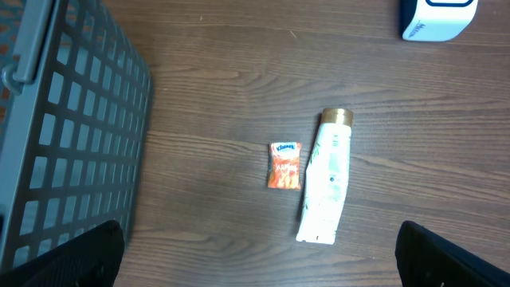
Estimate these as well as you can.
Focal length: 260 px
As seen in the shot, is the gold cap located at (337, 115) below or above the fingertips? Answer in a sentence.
The gold cap located at (337, 115) appears above the fingertips in the shot.
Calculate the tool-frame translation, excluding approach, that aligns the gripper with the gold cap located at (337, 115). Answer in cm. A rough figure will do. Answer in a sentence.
The alignment correction needed for the gold cap located at (337, 115) in the gripper's own frame is 13 centimetres right and 7 centimetres down.
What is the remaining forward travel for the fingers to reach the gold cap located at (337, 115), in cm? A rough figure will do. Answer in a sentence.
Projected onto the approach axis, the distance from the fingertips to the gold cap located at (337, 115) comes to 31 centimetres.
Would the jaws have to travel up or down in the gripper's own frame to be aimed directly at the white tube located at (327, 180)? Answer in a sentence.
In the end effector's frame, the vertical direction toward the white tube located at (327, 180) is down.
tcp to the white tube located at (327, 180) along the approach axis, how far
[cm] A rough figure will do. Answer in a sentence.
In the pointing direction, the distance still to close between the jaws and the white tube located at (327, 180) is 26 centimetres.
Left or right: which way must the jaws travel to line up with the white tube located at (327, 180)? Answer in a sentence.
With respect to the fingers, the white tube located at (327, 180) is located on the right.
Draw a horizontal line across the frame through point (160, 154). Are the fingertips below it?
Yes.
